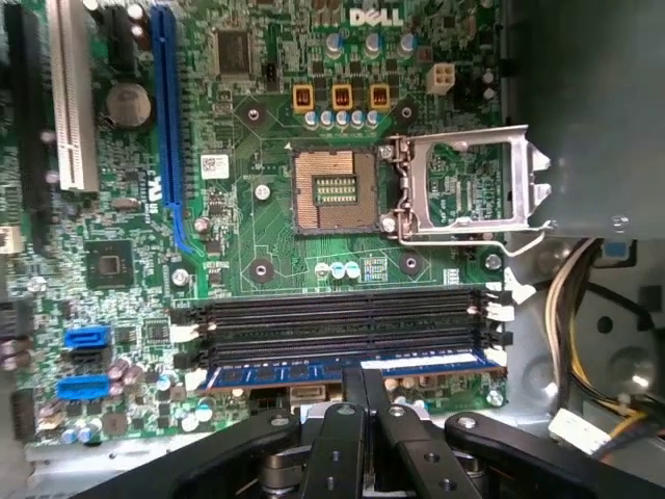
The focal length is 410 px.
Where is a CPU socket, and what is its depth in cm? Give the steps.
Position in the image: (335, 192)
Edges: (334, 149), (336, 233)
Apparent span = √((336 − 334)² + (233 − 149)²) = 84 px
Physical span ≈ 4.1 cm
Distance = focal length × physical span ÷ apparent span = 410 × 4.1 ÷ 84 = 20.0 cm
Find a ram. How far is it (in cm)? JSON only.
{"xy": [270, 370], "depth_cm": 19.1}
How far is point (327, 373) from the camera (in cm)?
18.8
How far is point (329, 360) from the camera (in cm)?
19.7
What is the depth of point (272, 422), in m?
0.106
